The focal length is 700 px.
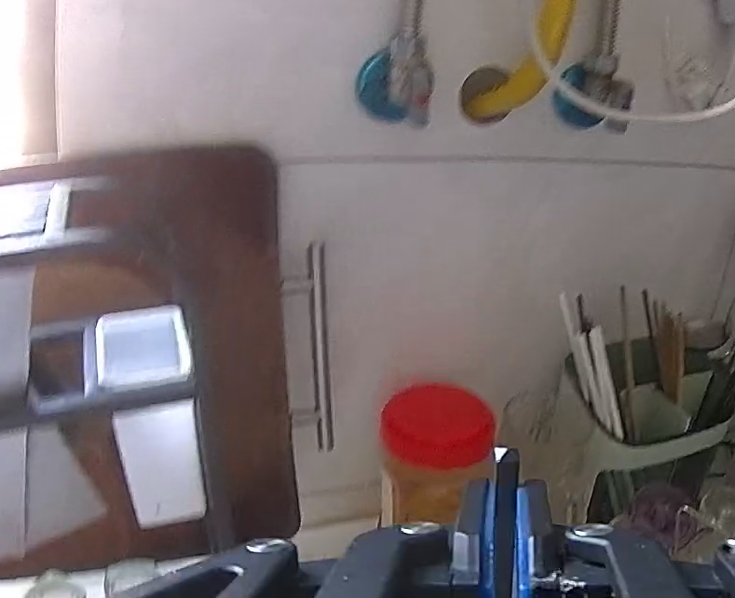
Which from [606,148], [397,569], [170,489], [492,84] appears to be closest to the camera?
[397,569]

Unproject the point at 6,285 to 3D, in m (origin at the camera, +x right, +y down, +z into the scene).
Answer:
(-0.169, -0.008, 0.292)

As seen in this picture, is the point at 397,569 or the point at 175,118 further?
the point at 175,118

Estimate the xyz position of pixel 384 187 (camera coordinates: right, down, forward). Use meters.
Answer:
(0.011, -0.081, 0.512)

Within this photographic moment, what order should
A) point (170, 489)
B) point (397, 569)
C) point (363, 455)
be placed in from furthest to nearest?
point (363, 455) > point (170, 489) > point (397, 569)

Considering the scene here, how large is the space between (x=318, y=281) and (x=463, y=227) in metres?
0.128

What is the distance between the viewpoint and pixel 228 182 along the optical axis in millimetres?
456

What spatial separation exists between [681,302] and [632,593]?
64.8cm

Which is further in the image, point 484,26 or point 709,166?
point 709,166

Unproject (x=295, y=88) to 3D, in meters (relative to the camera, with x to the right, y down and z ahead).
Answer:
(-0.052, -0.142, 0.460)

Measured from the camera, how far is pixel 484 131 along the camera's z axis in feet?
1.692

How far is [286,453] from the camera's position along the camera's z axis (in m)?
0.508

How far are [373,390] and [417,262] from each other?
0.117 meters

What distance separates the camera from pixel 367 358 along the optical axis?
570 mm

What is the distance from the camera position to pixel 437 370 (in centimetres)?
59.8

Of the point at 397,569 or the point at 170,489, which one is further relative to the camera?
the point at 170,489

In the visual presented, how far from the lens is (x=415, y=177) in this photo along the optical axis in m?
0.516

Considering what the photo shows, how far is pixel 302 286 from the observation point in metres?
0.497

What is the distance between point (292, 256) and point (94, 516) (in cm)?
22.7

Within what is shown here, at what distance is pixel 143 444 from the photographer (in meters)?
0.361

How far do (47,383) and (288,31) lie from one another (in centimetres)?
26.5

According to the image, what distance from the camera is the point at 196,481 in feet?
1.257

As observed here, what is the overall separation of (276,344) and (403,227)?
132 millimetres
